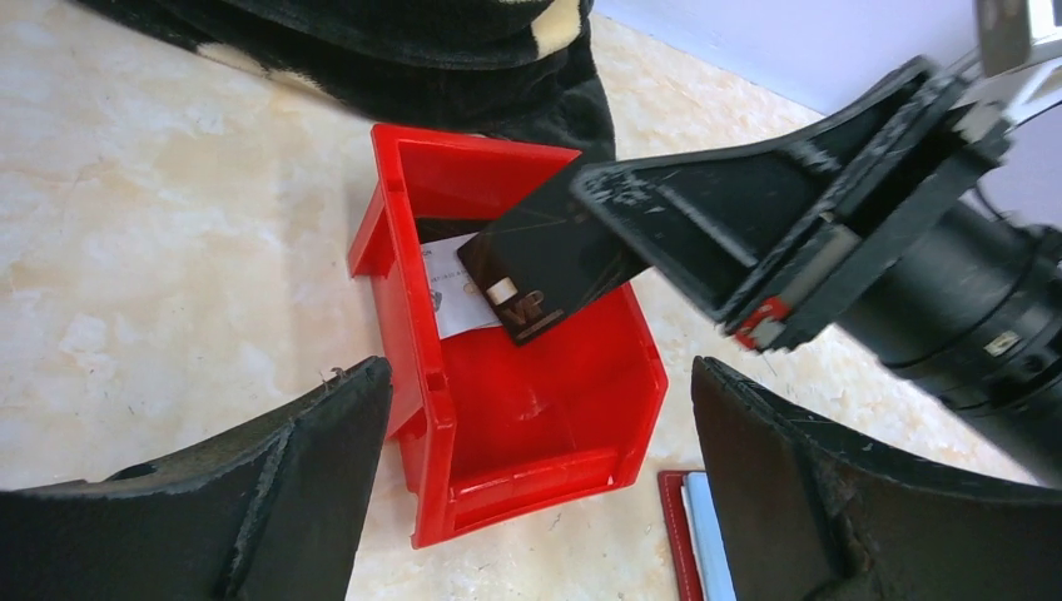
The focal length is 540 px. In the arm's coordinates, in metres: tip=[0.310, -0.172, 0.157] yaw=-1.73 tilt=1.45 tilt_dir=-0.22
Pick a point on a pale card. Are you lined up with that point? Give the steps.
Pale card: pixel (448, 308)
Where the gripper would land if it went straight down: (450, 444)
Offset right in the image ≈ 0.007 m
Offset up in the image ≈ 0.086 m
Image right, in the arm's axes = (cos(yaw), sin(yaw)) = (cos(-1.73), sin(-1.73)) = (-0.159, -0.987)
Image up, in the arm's axes = (-sin(yaw), cos(yaw)) = (0.987, -0.159)
Move = offset right · image right + offset up · image up = 0.007 · (-0.159, -0.987) + 0.086 · (0.987, -0.159) = (0.084, -0.021) m
New position = tip + move = (0.310, -0.172) + (0.084, -0.021) = (0.394, -0.193) m
Distance to move = √(0.084² + (-0.021)²) = 0.087 m
Lined up (within 0.02 m)? 0.087 ≥ 0.02, so no
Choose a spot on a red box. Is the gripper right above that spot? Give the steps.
Red box: pixel (532, 477)
Where the gripper would land if it went straight down: (450, 444)
Offset right in the image ≈ 0.049 m
Offset up in the image ≈ 0.000 m
Image right, in the arm's axes = (cos(yaw), sin(yaw)) = (cos(-1.73), sin(-1.73)) = (-0.159, -0.987)
Image up, in the arm's axes = (-sin(yaw), cos(yaw)) = (0.987, -0.159)
Move = offset right · image right + offset up · image up = 0.049 · (-0.159, -0.987) + 0.000 · (0.987, -0.159) = (-0.008, -0.048) m
New position = tip + move = (0.310, -0.172) + (-0.008, -0.048) = (0.302, -0.220) m
Distance to move = √((-0.008)² + (-0.048)²) = 0.049 m
Lined up (within 0.02 m)? 0.049 ≥ 0.02, so no
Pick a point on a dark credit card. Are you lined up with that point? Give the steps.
Dark credit card: pixel (544, 269)
Where the gripper would land if it went straight down: (450, 444)
Offset right in the image ≈ 0.026 m
Offset up in the image ≈ 0.072 m
Image right, in the arm's axes = (cos(yaw), sin(yaw)) = (cos(-1.73), sin(-1.73)) = (-0.159, -0.987)
Image up, in the arm's axes = (-sin(yaw), cos(yaw)) = (0.987, -0.159)
Move = offset right · image right + offset up · image up = 0.026 · (-0.159, -0.987) + 0.072 · (0.987, -0.159) = (0.067, -0.037) m
New position = tip + move = (0.310, -0.172) + (0.067, -0.037) = (0.377, -0.209) m
Distance to move = √(0.067² + (-0.037)²) = 0.077 m
Lined up (within 0.02 m)? 0.077 ≥ 0.02, so no
